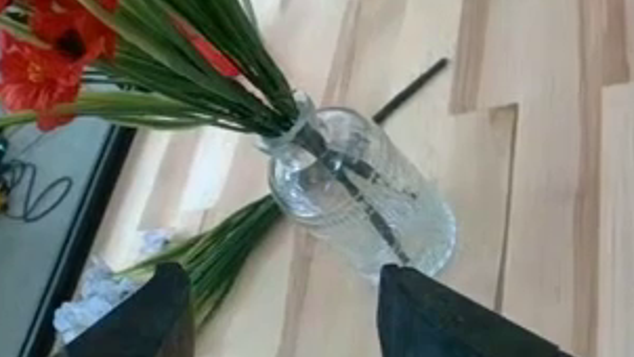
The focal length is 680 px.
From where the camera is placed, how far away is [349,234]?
34.2cm

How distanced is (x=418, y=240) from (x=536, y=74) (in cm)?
12.9

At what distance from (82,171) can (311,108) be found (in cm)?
223.1

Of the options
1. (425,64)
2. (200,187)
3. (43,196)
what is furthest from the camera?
(43,196)

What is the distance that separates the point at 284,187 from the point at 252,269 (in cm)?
14.1

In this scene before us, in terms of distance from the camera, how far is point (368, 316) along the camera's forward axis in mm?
387

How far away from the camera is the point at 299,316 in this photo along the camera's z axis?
1.358ft

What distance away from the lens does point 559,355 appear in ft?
0.257

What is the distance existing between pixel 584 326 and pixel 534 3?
0.211 meters

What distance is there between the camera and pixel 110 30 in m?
0.202

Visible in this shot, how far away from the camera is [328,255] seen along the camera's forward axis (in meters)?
0.426

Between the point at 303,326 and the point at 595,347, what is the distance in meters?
0.159

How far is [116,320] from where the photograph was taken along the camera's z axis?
0.267ft

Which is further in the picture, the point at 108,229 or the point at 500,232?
the point at 108,229

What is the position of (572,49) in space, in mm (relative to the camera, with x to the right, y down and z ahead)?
(143, -73, 407)

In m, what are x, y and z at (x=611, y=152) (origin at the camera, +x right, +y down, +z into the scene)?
(0.146, -0.013, 0.362)

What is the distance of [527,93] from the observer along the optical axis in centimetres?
40.9

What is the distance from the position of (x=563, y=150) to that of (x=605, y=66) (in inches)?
2.14

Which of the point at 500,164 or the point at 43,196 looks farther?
the point at 43,196

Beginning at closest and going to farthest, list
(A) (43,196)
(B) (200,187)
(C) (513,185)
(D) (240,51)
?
(D) (240,51) < (C) (513,185) < (B) (200,187) < (A) (43,196)

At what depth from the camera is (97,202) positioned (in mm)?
594

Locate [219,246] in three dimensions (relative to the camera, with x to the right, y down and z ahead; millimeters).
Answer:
(-67, 46, 455)

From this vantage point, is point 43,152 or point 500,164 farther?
point 43,152
